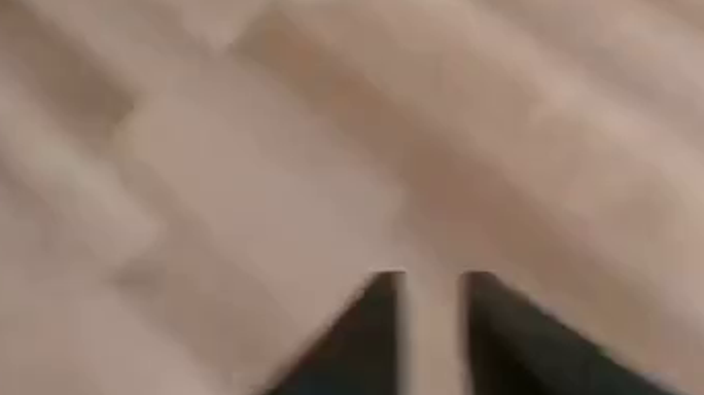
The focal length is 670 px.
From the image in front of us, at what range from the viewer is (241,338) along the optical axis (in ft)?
1.049

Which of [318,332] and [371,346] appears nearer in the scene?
[371,346]

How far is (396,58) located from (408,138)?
4.0cm

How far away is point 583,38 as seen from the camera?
30.9 centimetres

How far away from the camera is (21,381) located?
0.336 meters

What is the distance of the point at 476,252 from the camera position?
1.003ft

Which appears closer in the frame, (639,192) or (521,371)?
(521,371)

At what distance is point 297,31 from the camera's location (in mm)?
335

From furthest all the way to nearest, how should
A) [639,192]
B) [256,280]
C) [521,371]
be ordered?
[256,280]
[639,192]
[521,371]

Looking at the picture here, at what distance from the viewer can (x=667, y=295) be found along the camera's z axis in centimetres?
28.9

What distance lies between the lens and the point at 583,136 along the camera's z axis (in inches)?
11.95

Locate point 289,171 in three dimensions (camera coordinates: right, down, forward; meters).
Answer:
(-0.030, -0.013, 0.326)

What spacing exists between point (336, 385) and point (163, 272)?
27.8 centimetres

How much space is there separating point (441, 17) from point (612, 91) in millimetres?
88

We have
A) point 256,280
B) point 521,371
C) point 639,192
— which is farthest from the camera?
point 256,280

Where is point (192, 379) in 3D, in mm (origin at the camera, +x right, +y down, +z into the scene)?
(-75, 86, 321)

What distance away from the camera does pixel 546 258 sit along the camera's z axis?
30.0cm

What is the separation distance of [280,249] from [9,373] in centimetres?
15.1

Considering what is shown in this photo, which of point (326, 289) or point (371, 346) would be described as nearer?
point (371, 346)

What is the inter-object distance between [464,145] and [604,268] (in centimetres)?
8.4

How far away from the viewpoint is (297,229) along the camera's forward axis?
322mm

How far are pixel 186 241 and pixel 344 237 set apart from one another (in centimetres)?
7.9

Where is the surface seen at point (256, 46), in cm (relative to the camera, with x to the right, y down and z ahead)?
(-4.8, -7.6, 33.7)
